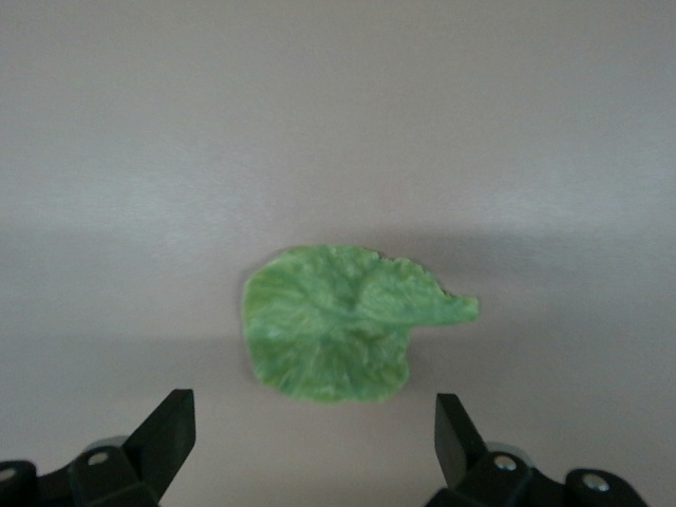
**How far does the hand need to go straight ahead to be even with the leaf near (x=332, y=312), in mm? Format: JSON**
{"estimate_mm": 106}

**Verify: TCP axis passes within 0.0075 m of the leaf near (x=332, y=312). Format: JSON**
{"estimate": false}

